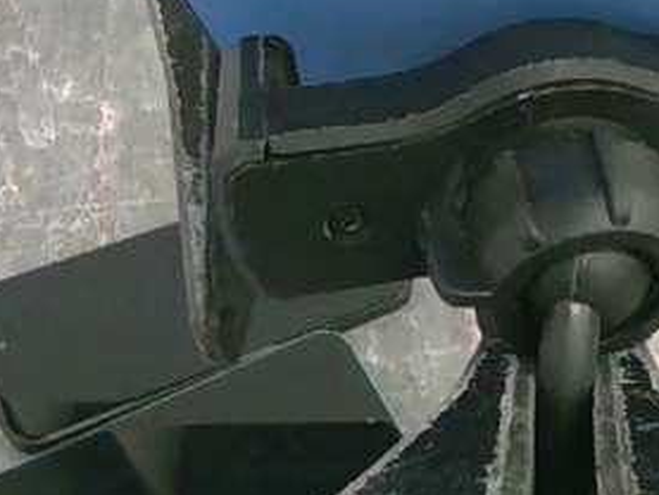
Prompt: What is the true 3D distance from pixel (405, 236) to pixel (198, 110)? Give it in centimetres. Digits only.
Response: 4.5

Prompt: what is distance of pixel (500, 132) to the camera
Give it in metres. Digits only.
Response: 0.111

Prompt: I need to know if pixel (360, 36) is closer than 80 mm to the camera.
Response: no

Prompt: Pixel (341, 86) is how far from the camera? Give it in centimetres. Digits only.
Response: 11.9

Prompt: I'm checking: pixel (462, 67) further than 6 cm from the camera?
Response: yes

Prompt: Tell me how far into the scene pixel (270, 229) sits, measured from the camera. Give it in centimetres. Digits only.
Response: 12.3

